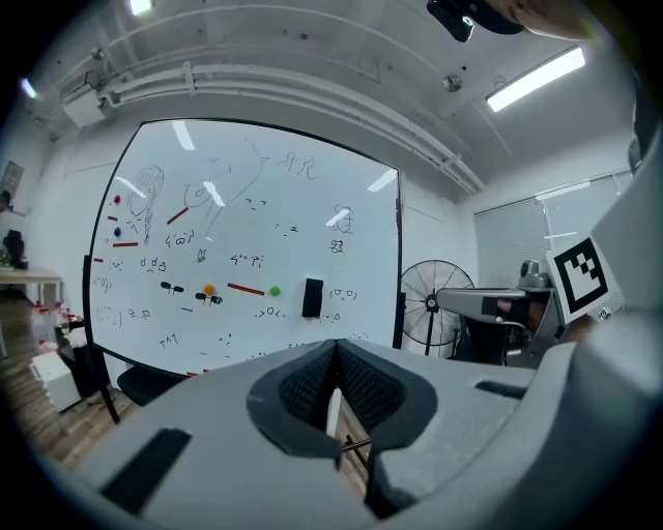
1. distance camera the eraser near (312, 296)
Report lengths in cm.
roughly 44.2 cm
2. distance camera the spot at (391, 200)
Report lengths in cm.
roughly 62.1 cm
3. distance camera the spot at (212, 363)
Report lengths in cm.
roughly 34.3 cm
